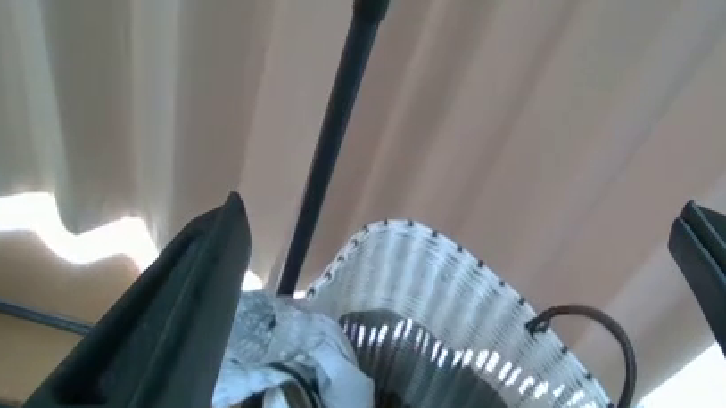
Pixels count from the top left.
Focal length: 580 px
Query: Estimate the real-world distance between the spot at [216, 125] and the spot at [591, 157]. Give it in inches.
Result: Around 22.3 inches, point to point.
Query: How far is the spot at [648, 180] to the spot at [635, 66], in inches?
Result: I get 7.9 inches.
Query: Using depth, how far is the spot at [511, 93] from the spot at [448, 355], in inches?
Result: Around 14.8 inches.
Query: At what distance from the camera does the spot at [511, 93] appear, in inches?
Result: Approximately 32.2 inches.
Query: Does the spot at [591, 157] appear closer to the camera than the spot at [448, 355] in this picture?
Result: No.
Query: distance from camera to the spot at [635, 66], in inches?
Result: It's 30.0 inches away.
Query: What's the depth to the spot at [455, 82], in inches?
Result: Looks like 32.3 inches.
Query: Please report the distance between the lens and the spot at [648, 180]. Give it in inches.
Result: Its depth is about 34.3 inches.
